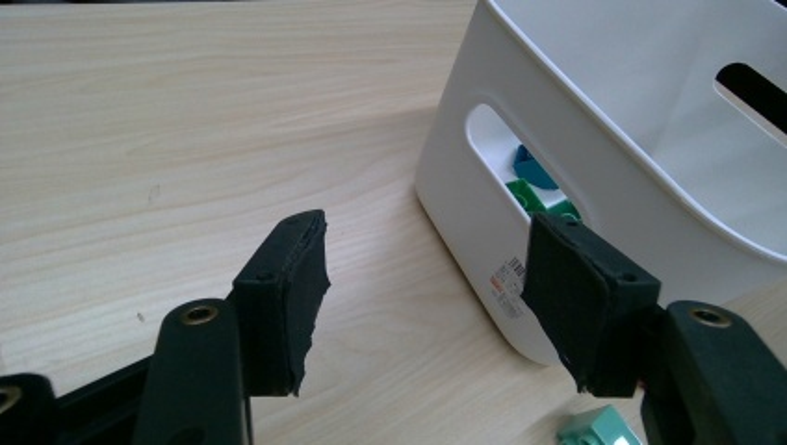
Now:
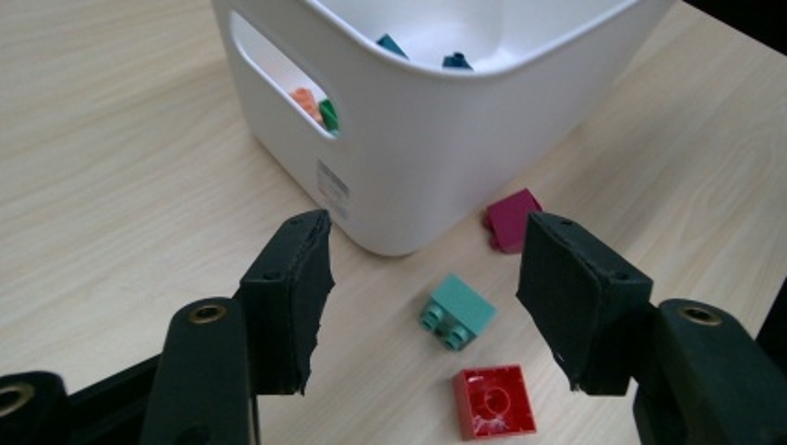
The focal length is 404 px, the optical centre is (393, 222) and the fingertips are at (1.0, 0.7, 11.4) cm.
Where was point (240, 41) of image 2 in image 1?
[470, 128]
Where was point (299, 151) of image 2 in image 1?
[487, 239]
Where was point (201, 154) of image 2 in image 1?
[364, 203]
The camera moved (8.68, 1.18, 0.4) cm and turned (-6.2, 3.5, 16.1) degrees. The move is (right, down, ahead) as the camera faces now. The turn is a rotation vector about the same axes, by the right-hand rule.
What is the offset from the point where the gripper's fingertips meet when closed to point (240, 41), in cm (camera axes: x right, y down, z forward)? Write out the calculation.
In image 1: (470, 128)
Lens distortion: small
With the camera's turn undone = (470, 128) rotated by (6.2, -3.5, -16.1) degrees = (411, 67)
Disparity in x = 411 - 240 = 171 px
Pixels from centre = 411 - 393 = 18 px
Depth = (focal length · move right - pixels from centre · move ahead) / disparity = (404 · 8.68 - 18 · 0.4) / 171 = (3506.72 - 7.2) / 171 = 3499.52 / 171 = 20.5 cm
Right of the camera = (x - centre x) · depth / focal length = (240 - 393) · 20.5 / 404 = -7.8 cm
Down from the camera = (y - centre y) · depth / focal length = (41 - 222) · 20.5 / 404 = -9.2 cm
From the fingertips = (right, down, depth) - fingertips = (-7.8, -9.2, 20.5) - (1.0, 0.7, 11.4) = (-8.8, -9.9, 9.1) cm
Between the fingers? no
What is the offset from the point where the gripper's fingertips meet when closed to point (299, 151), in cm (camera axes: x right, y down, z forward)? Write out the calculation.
In image 1: (487, 239)
Lens distortion: small
With the camera's turn undone = (487, 239) rotated by (6.2, -3.5, -16.1) degrees = (457, 173)
Disparity in x = 457 - 299 = 158 px
Pixels from centre = 457 - 393 = 64 px
Depth = (focal length · move right - pixels from centre · move ahead) / disparity = (404 · 8.68 - 64 · 0.4) / 158 = (3506.72 - 25.6) / 158 = 3481.12 / 158 = 22.0 cm
Right of the camera = (x - centre x) · depth / focal length = (299 - 393) · 22.0 / 404 = -5.1 cm
Down from the camera = (y - centre y) · depth / focal length = (151 - 222) · 22.0 / 404 = -3.9 cm
From the fingertips = (right, down, depth) - fingertips = (-5.1, -3.9, 22.0) - (1.0, 0.7, 11.4) = (-6.1, -4.6, 10.6) cm
Between the fingers? no
